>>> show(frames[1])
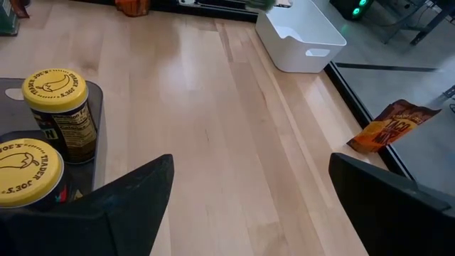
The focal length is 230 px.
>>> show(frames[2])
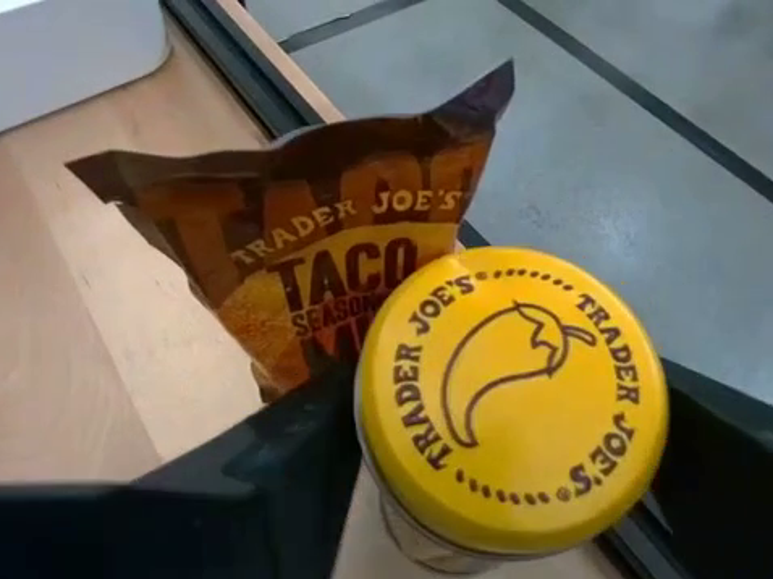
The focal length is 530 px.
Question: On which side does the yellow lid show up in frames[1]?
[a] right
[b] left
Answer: b

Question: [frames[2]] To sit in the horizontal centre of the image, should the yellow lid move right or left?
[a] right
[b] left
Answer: b

